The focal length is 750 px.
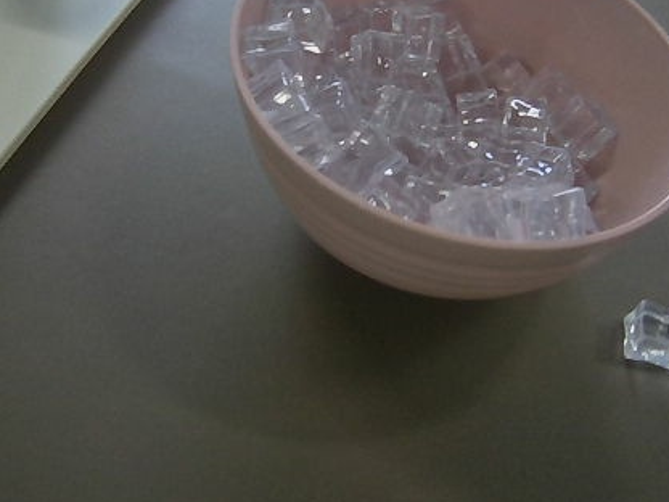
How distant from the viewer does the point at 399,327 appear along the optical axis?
0.340 meters

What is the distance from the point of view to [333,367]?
325 mm

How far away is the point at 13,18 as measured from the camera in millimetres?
421

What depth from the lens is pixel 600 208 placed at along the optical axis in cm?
33.7

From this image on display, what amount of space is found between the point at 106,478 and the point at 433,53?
24.1cm

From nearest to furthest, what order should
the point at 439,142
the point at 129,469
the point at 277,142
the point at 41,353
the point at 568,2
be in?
1. the point at 277,142
2. the point at 129,469
3. the point at 41,353
4. the point at 439,142
5. the point at 568,2

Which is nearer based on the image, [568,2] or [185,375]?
[185,375]

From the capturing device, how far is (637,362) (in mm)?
345

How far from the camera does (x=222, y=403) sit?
1.018 ft

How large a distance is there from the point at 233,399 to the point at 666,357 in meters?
0.198

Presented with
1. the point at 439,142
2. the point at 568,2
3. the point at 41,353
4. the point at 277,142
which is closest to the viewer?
the point at 277,142

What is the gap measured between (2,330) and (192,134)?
136 mm

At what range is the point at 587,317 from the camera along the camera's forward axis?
1.171 ft

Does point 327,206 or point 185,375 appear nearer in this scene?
point 327,206

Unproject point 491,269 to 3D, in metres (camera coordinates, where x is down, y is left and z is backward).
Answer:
(0.007, -0.056, -0.264)

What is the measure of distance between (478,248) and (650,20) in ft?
0.554

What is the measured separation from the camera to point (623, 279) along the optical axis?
0.373 meters

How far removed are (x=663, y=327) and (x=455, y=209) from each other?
0.447 ft

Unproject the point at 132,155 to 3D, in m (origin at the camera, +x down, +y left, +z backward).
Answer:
(-0.048, 0.102, -0.379)

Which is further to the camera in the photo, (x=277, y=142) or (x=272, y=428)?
(x=272, y=428)

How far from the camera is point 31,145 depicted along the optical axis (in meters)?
0.374

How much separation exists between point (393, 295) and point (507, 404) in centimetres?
7.1

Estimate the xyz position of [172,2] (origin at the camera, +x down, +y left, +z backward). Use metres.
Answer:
(-0.151, 0.098, -0.451)
